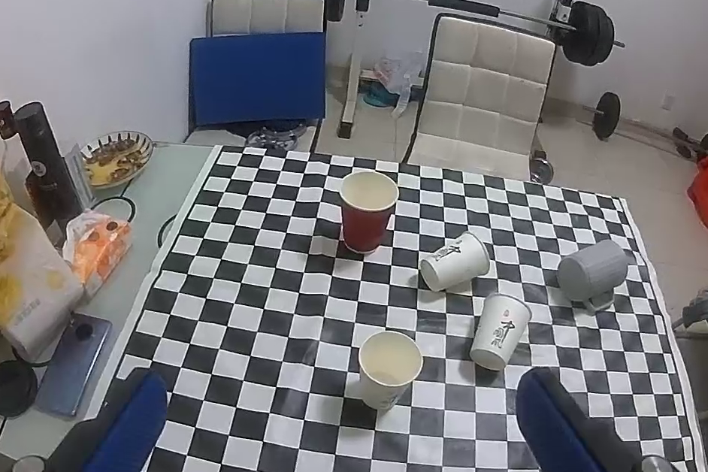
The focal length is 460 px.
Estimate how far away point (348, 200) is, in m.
0.666
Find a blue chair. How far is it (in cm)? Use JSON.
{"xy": [257, 84], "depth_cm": 143.1}
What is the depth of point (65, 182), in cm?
64.9
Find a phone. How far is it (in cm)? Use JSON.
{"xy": [74, 373], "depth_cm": 54.7}
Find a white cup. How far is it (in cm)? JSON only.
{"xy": [390, 381], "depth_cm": 50.2}
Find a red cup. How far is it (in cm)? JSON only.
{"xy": [367, 212], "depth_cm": 65.9}
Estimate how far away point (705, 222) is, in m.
1.966
